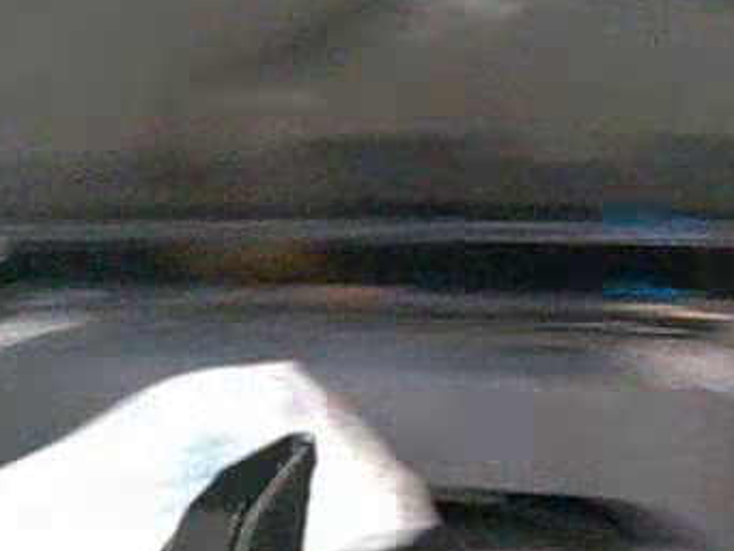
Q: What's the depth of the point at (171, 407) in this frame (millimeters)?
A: ~257 millimeters
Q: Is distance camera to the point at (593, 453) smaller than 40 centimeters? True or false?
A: true
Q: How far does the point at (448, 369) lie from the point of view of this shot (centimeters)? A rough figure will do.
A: ~27 centimeters
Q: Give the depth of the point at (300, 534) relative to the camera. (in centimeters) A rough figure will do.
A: ~10 centimeters
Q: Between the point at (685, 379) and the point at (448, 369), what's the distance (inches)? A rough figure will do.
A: ~3 inches
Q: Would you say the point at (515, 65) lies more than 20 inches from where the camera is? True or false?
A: false
